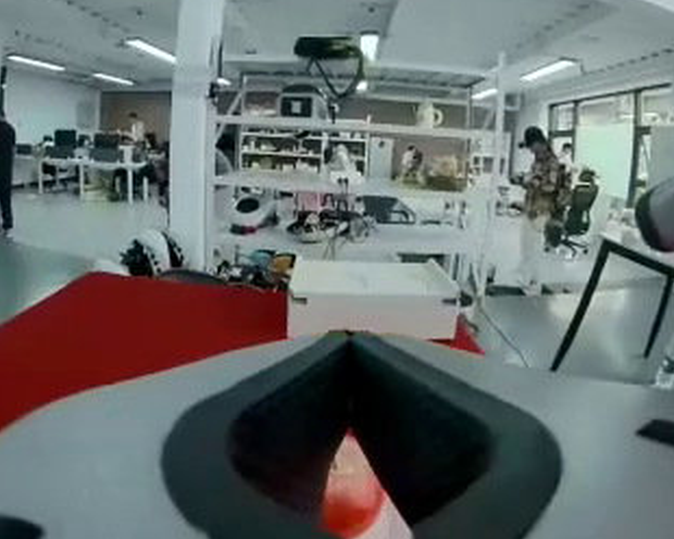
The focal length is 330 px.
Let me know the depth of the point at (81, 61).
400 cm.
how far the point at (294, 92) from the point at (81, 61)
500 cm.
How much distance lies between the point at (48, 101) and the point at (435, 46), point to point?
663 cm.
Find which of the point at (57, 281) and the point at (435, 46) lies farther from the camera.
The point at (435, 46).
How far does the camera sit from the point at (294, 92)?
205 cm.
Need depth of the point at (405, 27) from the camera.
320 cm.
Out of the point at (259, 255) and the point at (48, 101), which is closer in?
The point at (259, 255).
